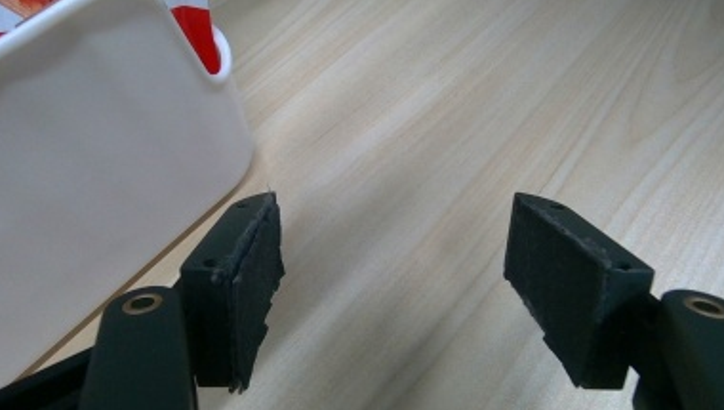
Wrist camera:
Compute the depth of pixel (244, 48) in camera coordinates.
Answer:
0.19 meters
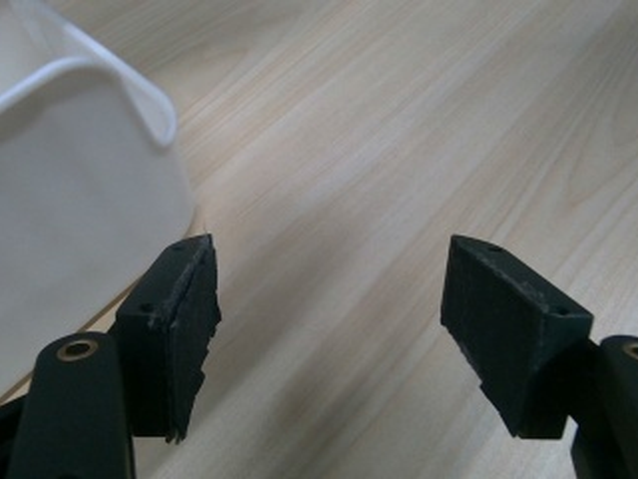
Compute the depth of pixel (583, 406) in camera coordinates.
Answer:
0.07 meters
